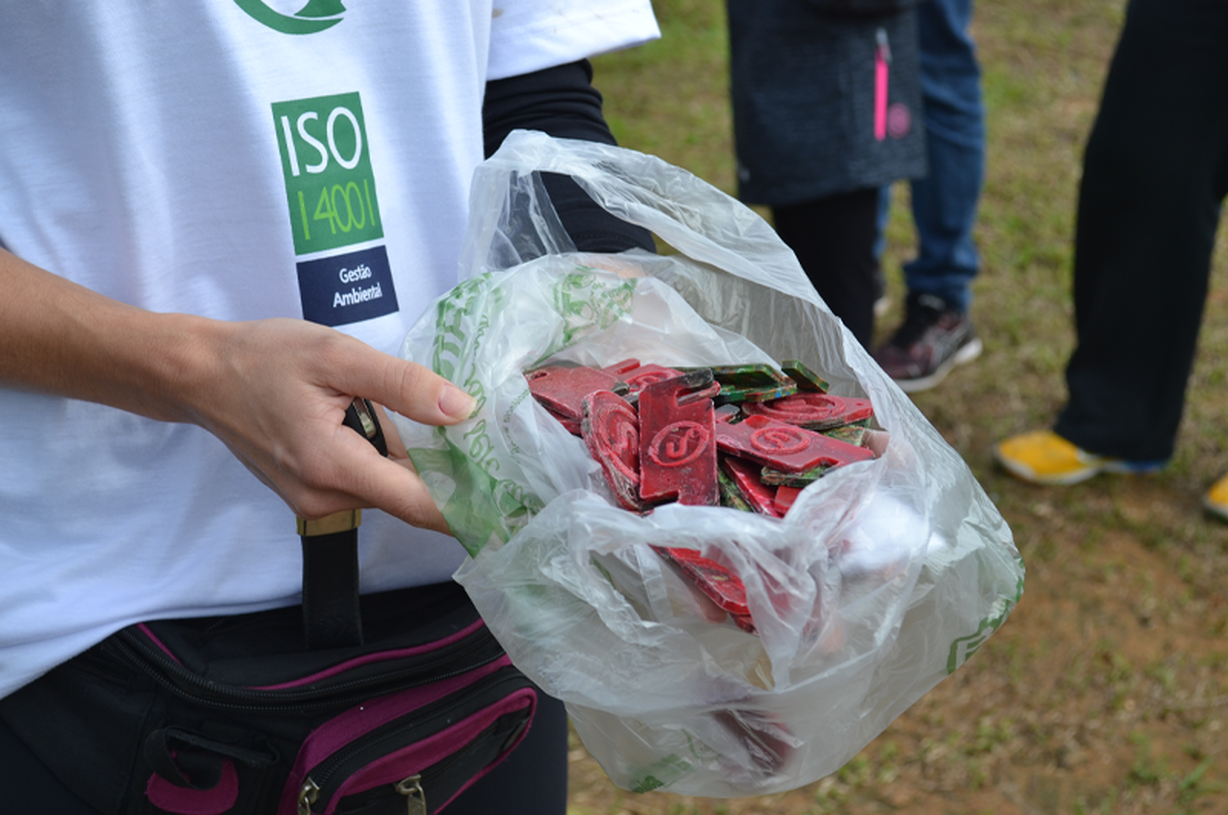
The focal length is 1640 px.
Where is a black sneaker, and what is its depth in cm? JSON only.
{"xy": [927, 344], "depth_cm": 260.3}
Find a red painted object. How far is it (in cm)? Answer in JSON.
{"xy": [785, 445], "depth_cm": 94.0}
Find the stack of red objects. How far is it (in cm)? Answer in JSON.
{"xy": [705, 442], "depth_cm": 93.2}
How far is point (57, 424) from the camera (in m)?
0.925
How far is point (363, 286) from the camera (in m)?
0.965
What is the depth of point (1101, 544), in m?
2.156
